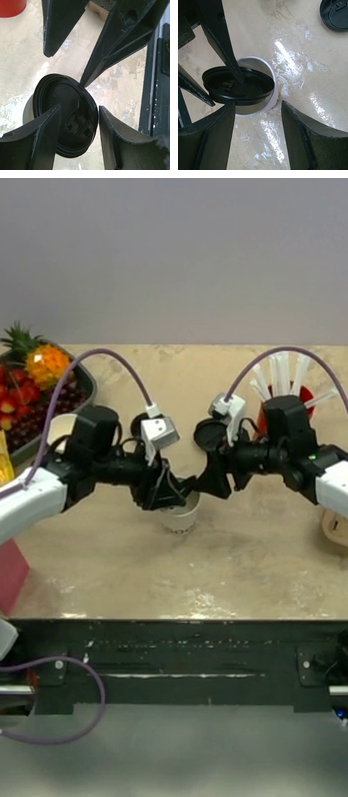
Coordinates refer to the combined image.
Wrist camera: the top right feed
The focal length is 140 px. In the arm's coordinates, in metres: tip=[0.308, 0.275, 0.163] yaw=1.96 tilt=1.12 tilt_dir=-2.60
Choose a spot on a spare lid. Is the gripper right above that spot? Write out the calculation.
Spare lid: at (344, 14)
Going straight down, the gripper lands at: (261, 105)
Gap right in the picture ≈ 0.139 m
Gap up in the picture ≈ 0.185 m
Picture right, in the arm's axes = (cos(yaw), sin(yaw)) = (cos(1.96), sin(1.96)) = (-0.379, 0.925)
Picture up, in the arm's axes = (-sin(yaw), cos(yaw)) = (-0.925, -0.379)
Move = gap right × picture right + gap up × picture up = 0.139 × (-0.379, 0.925) + 0.185 × (-0.925, -0.379) = (-0.224, 0.058) m
Goal = tip + move = (0.308, 0.275) + (-0.224, 0.058) = (0.084, 0.333) m
Length of the move = √((-0.224)² + 0.058²) = 0.231 m
Lined up (within 0.02 m)? 0.231 ≥ 0.02, so no
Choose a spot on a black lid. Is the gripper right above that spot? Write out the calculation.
Black lid: at (236, 87)
Going straight down, the gripper lands at: (261, 105)
Gap right in the picture ≈ -0.036 m
Gap up in the picture ≈ 0.026 m
Picture right, in the arm's axes = (cos(yaw), sin(yaw)) = (cos(1.96), sin(1.96)) = (-0.379, 0.925)
Picture up, in the arm's axes = (-sin(yaw), cos(yaw)) = (-0.925, -0.379)
Move = gap right × picture right + gap up × picture up = -0.036 × (-0.379, 0.925) + 0.026 × (-0.925, -0.379) = (-0.010, -0.043) m
Goal = tip + move = (0.308, 0.275) + (-0.010, -0.043) = (0.298, 0.232) m
Length of the move = √((-0.010)² + (-0.043)²) = 0.044 m
Lined up (within 0.02 m)? 0.044 ≥ 0.02, so no
